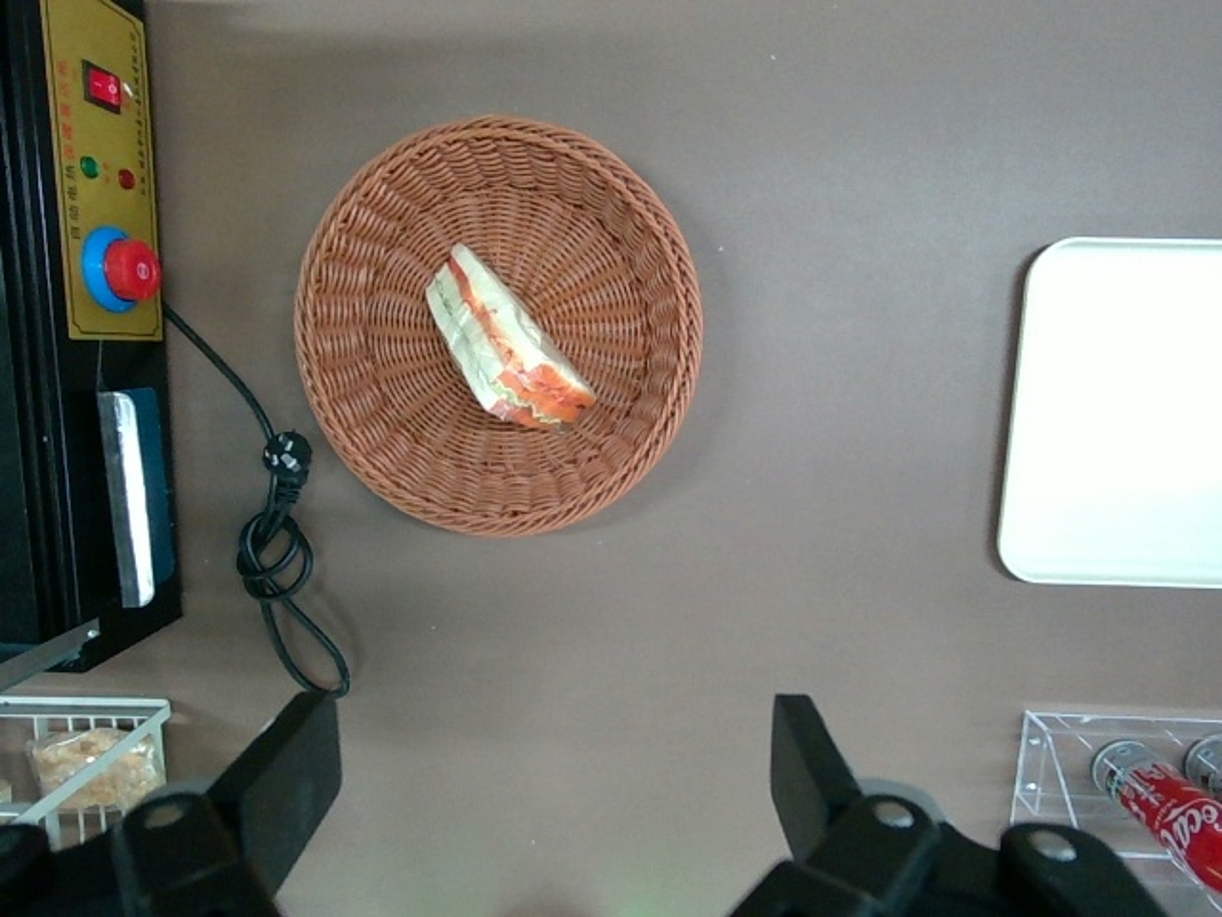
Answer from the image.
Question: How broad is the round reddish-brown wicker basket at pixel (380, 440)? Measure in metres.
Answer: roughly 0.292m

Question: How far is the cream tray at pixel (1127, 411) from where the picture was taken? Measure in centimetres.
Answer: roughly 56.9cm

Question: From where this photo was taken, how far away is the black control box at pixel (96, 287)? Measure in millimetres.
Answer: roughly 487mm

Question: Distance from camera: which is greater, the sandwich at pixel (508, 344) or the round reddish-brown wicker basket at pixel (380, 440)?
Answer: the round reddish-brown wicker basket

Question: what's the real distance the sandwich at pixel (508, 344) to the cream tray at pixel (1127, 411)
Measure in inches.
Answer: roughly 18.7in

